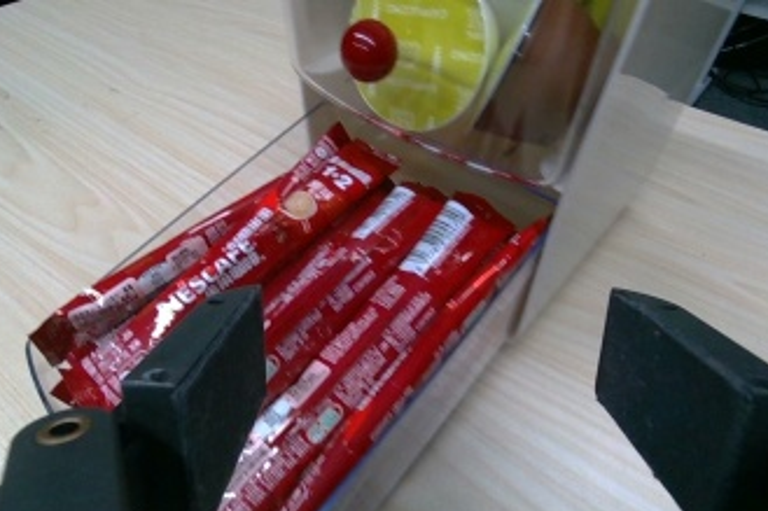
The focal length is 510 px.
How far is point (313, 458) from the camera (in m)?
0.149
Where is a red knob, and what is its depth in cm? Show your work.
Position in the image: (367, 40)
Edges: (341, 50), (395, 50)
Size in the image = 395 − 341 = 54 px
Actual size ≈ 1.5 cm
Distance = focal length × actual size / size in the image = 510 × 1.5 / 54 = 14.2 cm
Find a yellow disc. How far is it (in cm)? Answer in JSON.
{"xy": [421, 96], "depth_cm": 17.0}
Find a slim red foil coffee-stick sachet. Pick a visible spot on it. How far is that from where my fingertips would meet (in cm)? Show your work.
Where the fingertips would meet: at (421, 318), depth ≈ 11.2 cm
Slim red foil coffee-stick sachet: at (297, 208), depth ≈ 19.4 cm
Forward = object depth − fingertip depth = 19.4 − 11.2 = 8.2 cm
Right of the fingertips ≈ -4.1 cm
Down from the fingertips ≈ -3.6 cm
Straight-line distance = √(forward² + right² + down²) = √(8.2² + (-4.1)² + (-3.6)²) = 9.8 cm
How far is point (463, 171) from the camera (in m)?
0.190
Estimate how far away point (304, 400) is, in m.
0.157
